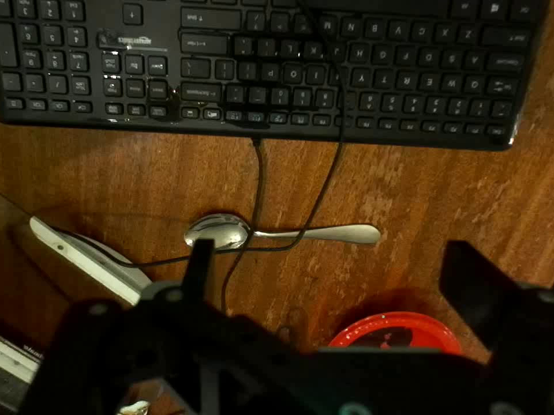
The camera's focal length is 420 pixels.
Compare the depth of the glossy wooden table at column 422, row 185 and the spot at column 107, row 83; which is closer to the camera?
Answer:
Going with the spot at column 107, row 83.
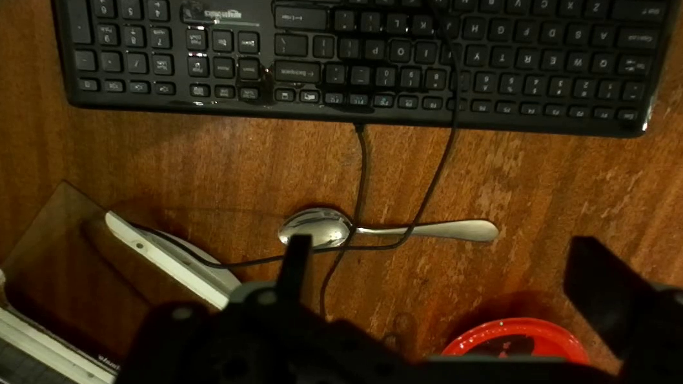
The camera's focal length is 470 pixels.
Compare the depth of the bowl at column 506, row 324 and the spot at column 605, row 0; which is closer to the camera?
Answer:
Going with the spot at column 605, row 0.
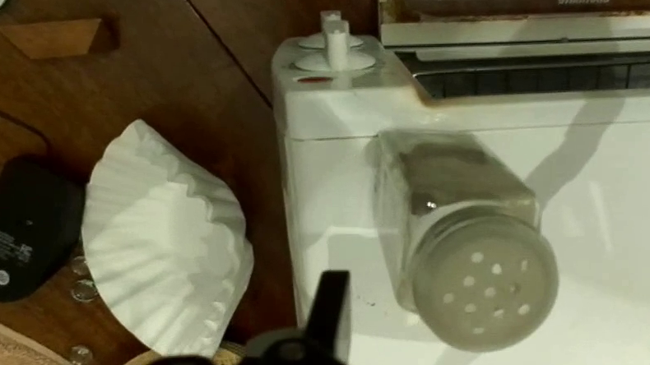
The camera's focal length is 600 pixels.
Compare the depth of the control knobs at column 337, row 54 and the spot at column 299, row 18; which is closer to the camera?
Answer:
Going with the control knobs at column 337, row 54.
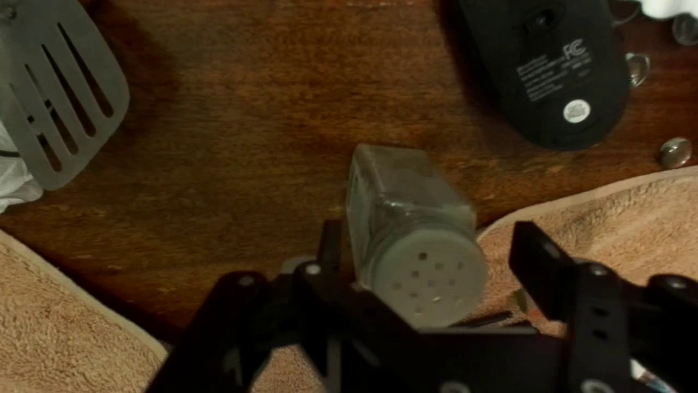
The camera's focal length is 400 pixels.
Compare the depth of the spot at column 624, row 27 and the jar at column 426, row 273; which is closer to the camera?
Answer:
Going with the jar at column 426, row 273.
